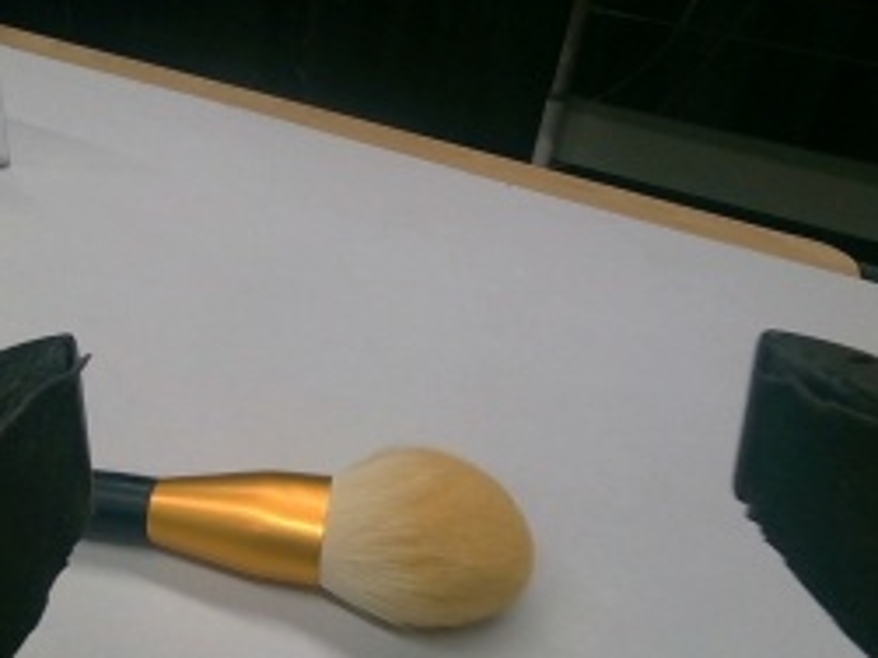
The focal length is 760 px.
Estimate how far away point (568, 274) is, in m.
0.364
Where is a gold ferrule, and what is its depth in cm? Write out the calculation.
Position in the image: (239, 519)
Opposite edges: (152, 508), (322, 532)
Apparent size = sqrt((322 - 152)^2 + (532 - 508)^2) = 172 px
Actual size ≈ 4.5 cm
Depth = focal length * actual size / apparent size = 760 * 4.5 / 172 = 19.9 cm
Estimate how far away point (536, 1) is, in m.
1.583
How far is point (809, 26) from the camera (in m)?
1.490
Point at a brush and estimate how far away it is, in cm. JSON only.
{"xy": [400, 533], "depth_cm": 17.9}
